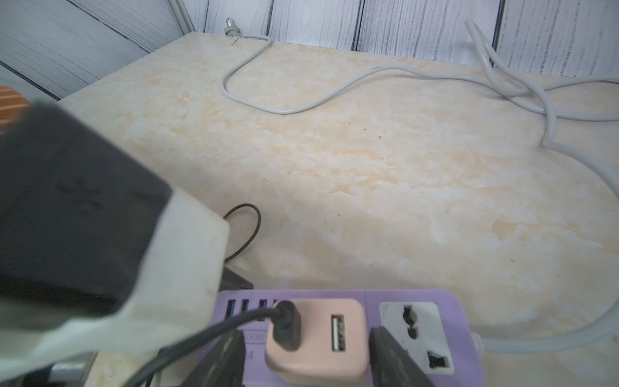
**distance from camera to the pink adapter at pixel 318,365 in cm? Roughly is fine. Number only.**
7

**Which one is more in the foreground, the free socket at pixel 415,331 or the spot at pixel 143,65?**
free socket at pixel 415,331

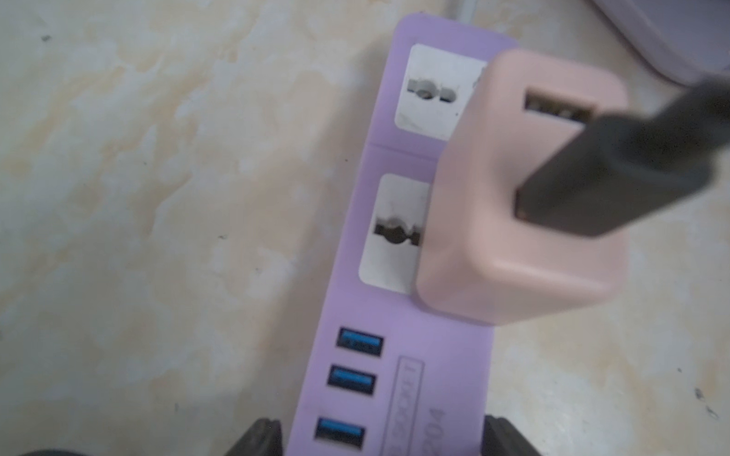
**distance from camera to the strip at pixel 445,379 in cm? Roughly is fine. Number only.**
8

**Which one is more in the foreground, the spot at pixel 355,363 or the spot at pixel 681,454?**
spot at pixel 355,363

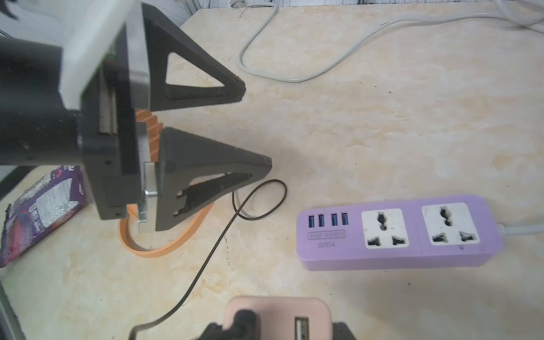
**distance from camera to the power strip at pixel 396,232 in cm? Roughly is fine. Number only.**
19

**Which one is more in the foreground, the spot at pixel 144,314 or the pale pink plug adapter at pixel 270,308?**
pale pink plug adapter at pixel 270,308

